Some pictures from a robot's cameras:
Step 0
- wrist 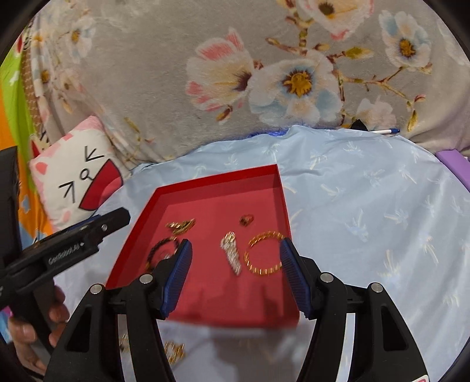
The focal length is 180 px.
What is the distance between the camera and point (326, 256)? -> 20.1 cm.
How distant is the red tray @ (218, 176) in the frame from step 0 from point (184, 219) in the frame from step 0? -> 10.0 cm.
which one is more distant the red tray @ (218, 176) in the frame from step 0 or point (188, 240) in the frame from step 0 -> The red tray @ (218, 176) in the frame from step 0.
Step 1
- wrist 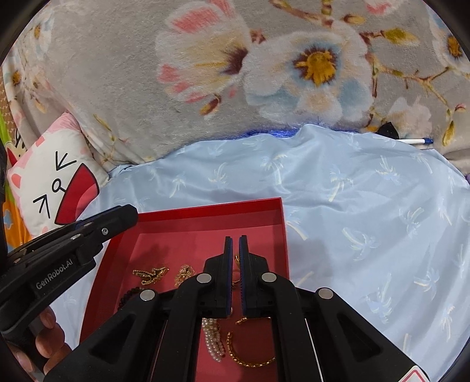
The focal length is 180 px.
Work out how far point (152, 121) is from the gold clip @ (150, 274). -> 30.6 cm.
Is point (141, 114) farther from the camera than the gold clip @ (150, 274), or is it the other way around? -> Point (141, 114).
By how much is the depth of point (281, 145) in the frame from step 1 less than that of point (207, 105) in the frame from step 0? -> 13.3 cm.
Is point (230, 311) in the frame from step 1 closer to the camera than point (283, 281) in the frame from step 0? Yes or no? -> Yes.
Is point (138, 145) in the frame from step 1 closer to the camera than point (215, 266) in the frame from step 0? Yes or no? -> No.
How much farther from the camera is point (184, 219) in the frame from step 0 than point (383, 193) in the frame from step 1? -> 14.1 cm.
